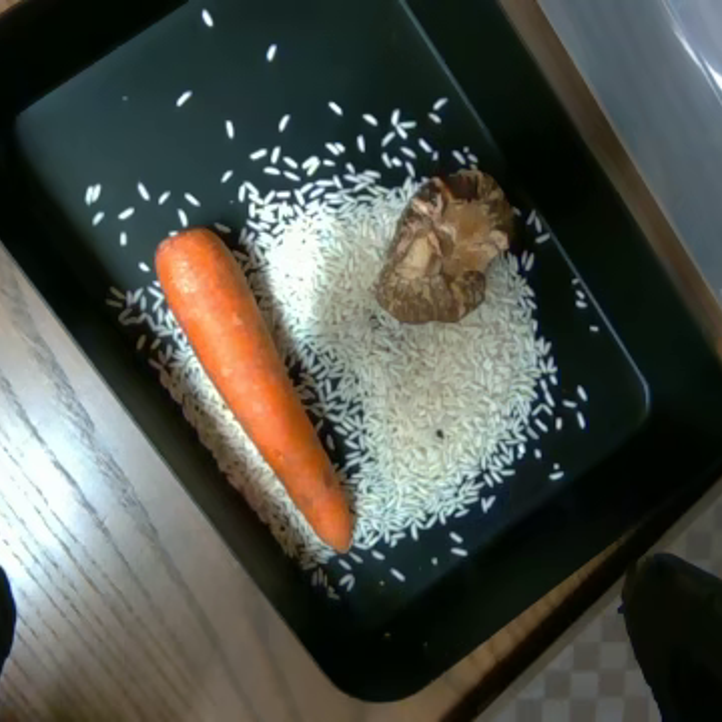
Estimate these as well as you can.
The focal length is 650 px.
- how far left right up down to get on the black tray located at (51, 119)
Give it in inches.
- I'd say 4.0 in left and 1.8 in up.
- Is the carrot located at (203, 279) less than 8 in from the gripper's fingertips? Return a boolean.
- True
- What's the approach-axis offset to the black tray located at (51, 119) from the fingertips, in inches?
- I'd say 7.4 in.
